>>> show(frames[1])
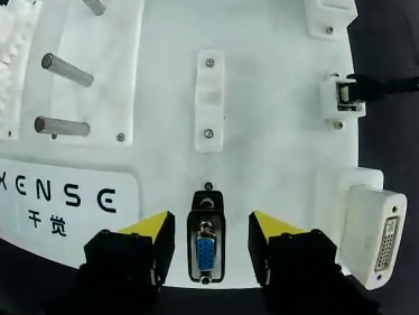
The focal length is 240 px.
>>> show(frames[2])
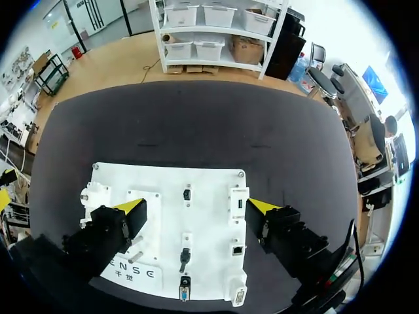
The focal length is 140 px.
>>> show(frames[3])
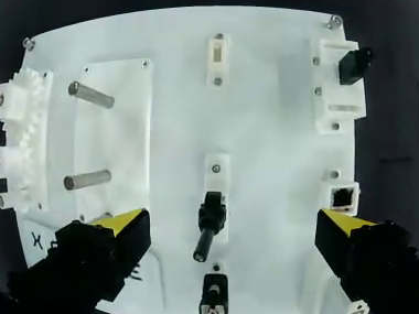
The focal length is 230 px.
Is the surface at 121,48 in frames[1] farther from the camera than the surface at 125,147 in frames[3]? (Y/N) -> N
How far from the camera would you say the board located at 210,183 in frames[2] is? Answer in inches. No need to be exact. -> 9 inches
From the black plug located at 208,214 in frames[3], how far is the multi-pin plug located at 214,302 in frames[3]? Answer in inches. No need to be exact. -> 2 inches
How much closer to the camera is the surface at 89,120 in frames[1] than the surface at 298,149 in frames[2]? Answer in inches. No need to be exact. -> 5 inches
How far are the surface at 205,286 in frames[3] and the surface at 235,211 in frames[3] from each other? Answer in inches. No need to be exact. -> 2 inches
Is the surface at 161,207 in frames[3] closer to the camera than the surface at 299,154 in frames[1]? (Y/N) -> N
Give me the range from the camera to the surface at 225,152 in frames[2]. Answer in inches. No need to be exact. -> 10 inches
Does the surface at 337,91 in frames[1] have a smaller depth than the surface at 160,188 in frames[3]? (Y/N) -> Y
